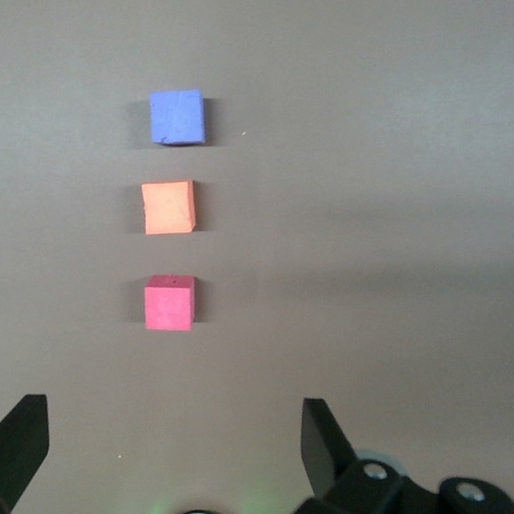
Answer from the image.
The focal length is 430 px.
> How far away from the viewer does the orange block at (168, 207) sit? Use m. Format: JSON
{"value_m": 0.536}
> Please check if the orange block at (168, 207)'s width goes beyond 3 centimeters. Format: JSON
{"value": true}
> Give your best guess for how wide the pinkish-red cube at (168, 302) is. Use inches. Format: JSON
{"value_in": 2.6}
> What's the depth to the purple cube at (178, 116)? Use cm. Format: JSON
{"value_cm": 51.5}
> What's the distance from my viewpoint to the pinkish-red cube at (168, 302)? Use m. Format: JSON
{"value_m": 0.568}
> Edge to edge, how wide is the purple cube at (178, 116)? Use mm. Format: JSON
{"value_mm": 65}
